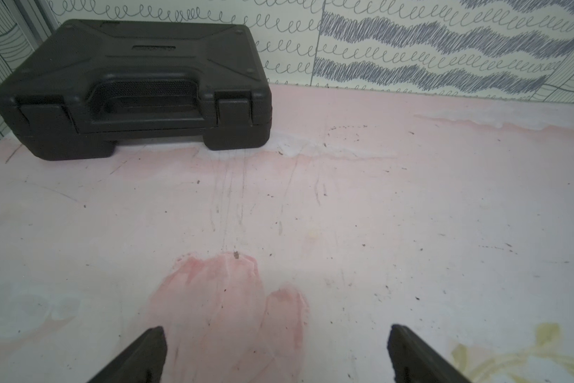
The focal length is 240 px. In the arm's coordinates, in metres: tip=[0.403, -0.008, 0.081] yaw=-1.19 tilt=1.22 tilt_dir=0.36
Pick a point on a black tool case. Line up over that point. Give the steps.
Black tool case: pixel (115, 80)
Going straight down, the gripper lands at: (272, 375)
Error right in the image ≈ -0.153 m
Error up in the image ≈ 0.208 m
Image right, in the arm's axes = (cos(yaw), sin(yaw)) = (cos(-1.19), sin(-1.19)) = (0.372, -0.928)
Image up, in the arm's axes = (-sin(yaw), cos(yaw)) = (0.928, 0.372)
Move = error right × image right + error up × image up = -0.153 × (0.372, -0.928) + 0.208 × (0.928, 0.372) = (0.136, 0.219) m
New position = tip + move = (0.403, -0.008) + (0.136, 0.219) = (0.539, 0.211) m
Distance to move = √(0.136² + 0.219²) = 0.258 m
Lined up already (within 0.02 m)? 0.258 ≥ 0.02, so no
